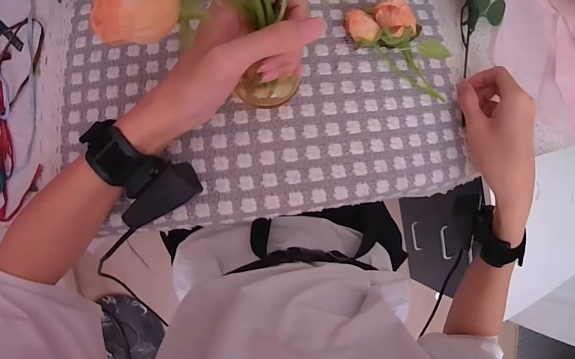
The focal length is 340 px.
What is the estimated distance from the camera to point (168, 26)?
0.491 ft

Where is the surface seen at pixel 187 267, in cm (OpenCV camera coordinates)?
(-16.8, 15.2, 55.2)

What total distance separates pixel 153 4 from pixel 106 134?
0.395 feet

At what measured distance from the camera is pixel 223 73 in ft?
0.634

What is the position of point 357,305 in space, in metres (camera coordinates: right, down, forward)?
(0.098, 0.184, 0.465)

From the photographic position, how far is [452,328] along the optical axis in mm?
395

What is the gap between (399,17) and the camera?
286 millimetres

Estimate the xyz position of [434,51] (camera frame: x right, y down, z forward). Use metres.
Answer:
(0.145, -0.122, 0.297)

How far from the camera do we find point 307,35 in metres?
0.197

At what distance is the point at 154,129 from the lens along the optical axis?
0.225 m

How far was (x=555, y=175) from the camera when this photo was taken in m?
0.728

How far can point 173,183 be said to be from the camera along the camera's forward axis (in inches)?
9.84

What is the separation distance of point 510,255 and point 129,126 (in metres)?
0.368

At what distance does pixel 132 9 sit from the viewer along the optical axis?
12.9 cm
